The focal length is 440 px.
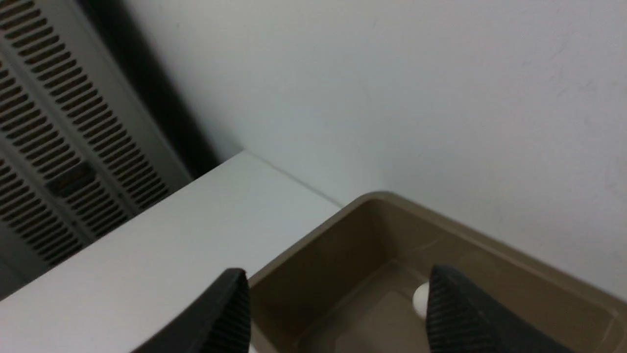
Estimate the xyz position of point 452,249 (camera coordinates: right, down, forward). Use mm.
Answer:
(126, 63, 433)

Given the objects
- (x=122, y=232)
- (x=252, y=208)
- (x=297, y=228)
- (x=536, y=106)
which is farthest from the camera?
(x=122, y=232)

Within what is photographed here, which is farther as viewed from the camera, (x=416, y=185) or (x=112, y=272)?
(x=112, y=272)

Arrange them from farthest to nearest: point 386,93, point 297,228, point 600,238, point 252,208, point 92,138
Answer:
point 92,138
point 252,208
point 297,228
point 386,93
point 600,238

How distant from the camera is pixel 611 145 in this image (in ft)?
0.833

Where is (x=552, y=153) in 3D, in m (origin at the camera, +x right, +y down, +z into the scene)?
(0.149, -0.020, 0.291)

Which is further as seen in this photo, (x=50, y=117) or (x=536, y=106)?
(x=50, y=117)

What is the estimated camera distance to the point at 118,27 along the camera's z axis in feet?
3.334

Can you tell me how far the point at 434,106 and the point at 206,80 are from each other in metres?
0.561

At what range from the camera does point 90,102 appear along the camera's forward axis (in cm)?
87.0

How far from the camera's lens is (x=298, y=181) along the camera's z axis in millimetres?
758

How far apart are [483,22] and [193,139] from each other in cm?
101.7

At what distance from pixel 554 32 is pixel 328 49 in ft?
0.742

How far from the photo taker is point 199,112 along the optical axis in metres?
1.009

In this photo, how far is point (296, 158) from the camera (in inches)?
27.11

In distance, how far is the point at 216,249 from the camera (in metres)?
0.688

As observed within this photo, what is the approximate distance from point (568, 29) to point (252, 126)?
0.589 m

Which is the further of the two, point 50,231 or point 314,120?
point 50,231

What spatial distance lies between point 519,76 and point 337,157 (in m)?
0.310

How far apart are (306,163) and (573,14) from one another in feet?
1.553

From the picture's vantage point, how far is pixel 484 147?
1.113 feet

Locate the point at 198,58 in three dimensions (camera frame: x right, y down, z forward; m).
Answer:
(-0.215, -0.217, 0.768)

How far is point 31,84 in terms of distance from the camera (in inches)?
31.53
